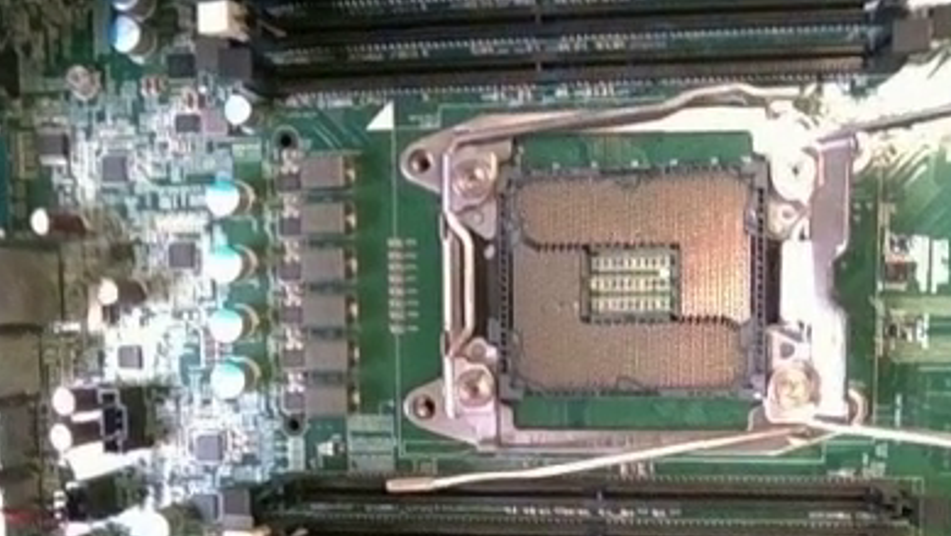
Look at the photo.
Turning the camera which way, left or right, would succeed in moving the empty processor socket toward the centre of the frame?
right

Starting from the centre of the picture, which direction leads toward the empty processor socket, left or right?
right

